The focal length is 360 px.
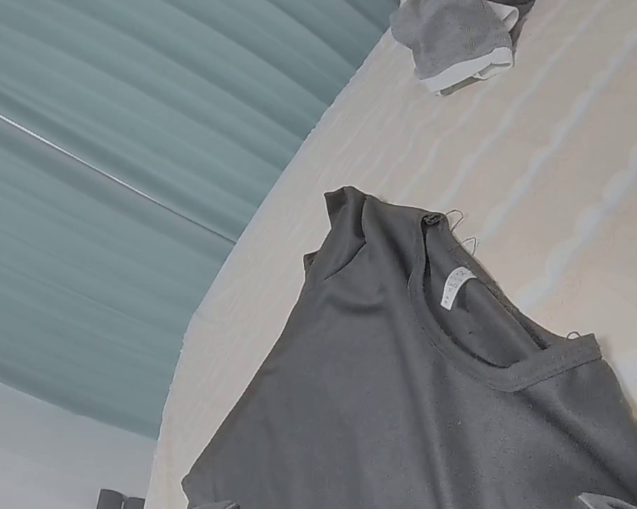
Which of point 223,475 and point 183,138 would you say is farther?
point 183,138

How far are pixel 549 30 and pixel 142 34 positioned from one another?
164.7cm

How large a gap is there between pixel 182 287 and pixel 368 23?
1572 mm

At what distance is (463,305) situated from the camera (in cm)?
21.8

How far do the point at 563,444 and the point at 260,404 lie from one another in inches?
14.82

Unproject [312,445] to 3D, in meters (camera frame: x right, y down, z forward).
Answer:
(-0.010, 0.167, 0.295)

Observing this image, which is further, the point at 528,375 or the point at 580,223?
the point at 580,223

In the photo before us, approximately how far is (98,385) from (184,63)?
75.81 inches

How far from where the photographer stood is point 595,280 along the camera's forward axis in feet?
0.502

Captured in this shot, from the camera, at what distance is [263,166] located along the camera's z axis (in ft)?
5.705

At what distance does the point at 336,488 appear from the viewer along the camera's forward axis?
0.241 metres

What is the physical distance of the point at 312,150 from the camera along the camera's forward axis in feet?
3.628

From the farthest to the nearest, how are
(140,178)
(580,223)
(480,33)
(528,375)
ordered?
(140,178)
(480,33)
(580,223)
(528,375)

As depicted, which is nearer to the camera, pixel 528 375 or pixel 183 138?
pixel 528 375

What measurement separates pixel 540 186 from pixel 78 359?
2.531 metres

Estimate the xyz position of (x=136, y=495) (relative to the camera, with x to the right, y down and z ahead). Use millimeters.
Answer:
(-1269, 1470, 1957)

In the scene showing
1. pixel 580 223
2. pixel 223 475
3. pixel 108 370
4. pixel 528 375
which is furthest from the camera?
pixel 108 370

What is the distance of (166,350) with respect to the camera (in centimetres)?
212.2

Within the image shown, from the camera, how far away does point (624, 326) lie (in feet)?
0.416

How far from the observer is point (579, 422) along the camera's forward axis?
11.8 cm

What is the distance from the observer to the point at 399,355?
10.05 inches

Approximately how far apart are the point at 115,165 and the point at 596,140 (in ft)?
6.153

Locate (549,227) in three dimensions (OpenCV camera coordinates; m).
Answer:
(0.142, -0.022, 0.199)
